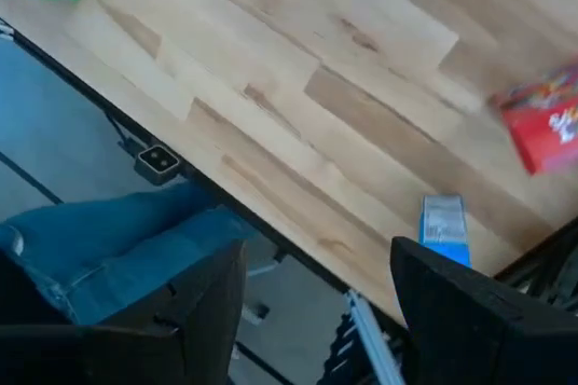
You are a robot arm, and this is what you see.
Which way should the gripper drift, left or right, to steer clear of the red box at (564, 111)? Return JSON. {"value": "left"}
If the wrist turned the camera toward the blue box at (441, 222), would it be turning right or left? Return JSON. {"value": "right"}
